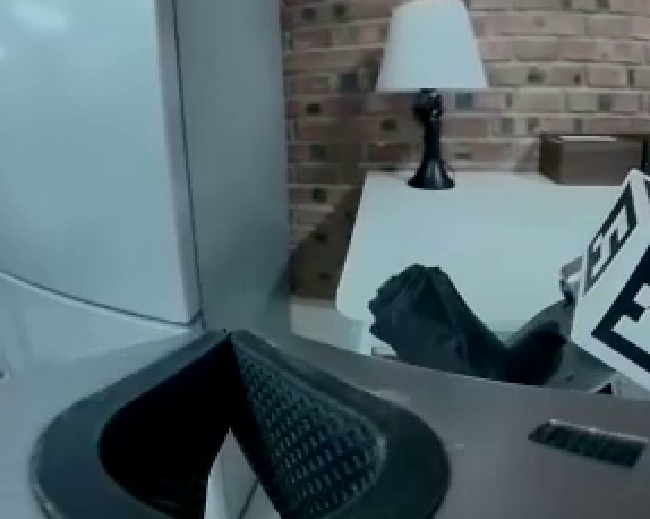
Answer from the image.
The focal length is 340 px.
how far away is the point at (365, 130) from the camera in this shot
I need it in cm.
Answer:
That's 82.2 cm.
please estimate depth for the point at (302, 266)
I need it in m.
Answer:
1.018 m or so.
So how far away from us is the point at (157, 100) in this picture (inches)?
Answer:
Somewhere near 10.5 in.
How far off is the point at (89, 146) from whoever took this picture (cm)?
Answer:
Roughly 29.4 cm.
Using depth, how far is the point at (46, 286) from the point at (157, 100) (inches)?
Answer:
That's roughly 13.6 in.
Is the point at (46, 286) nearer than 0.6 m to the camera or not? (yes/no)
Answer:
yes
